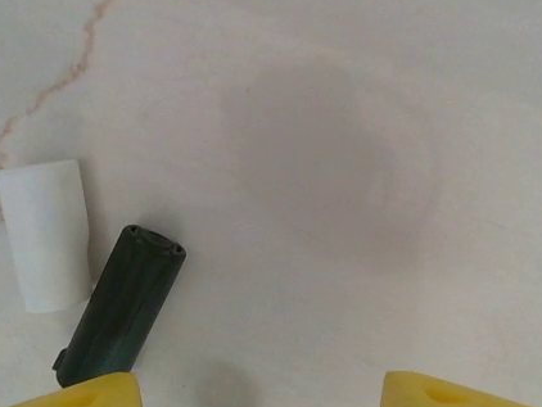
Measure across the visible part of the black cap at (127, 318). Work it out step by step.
Real size ≈ 1.4 cm
Opposite edges: (90, 300), (149, 329)
Size in the image = sqrt((149 - 90)^2 + (329 - 300)^2) = 66 px
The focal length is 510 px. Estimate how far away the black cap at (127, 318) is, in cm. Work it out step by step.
Depth = focal length * real size / size in the image = 510 * 1.4 / 66 = 10.8 cm
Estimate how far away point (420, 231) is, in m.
0.113
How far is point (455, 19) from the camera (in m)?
0.105
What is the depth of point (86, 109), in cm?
11.2
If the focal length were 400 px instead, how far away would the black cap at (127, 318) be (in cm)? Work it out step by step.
Depth = focal length * real size / size in the image = 400 * 1.4 / 66 = 8.5 cm
